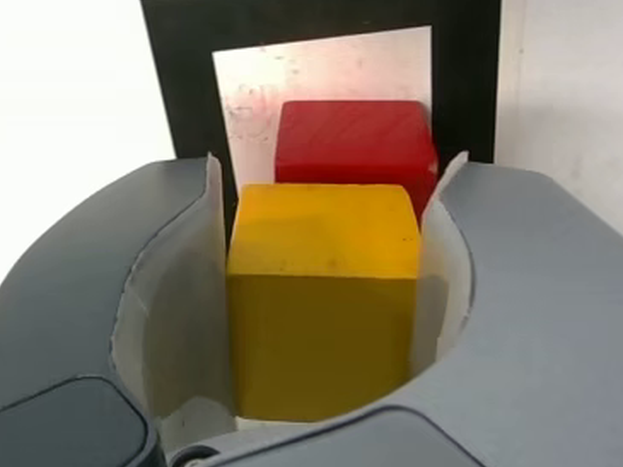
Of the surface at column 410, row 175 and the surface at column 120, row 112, the surface at column 410, row 175 is higher.
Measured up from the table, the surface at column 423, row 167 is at 3.9 centimeters.
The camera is 18.9 centimeters above the table.
